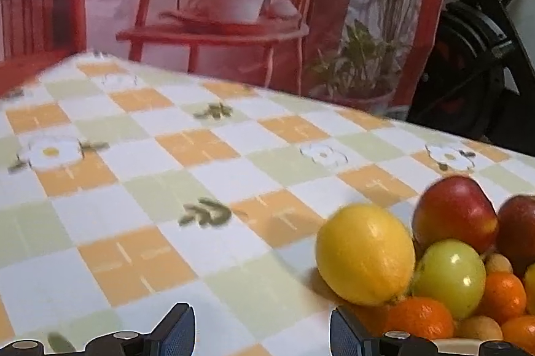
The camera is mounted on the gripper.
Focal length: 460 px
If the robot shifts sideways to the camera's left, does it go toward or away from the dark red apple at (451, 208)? Away from
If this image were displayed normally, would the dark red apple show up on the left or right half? Right
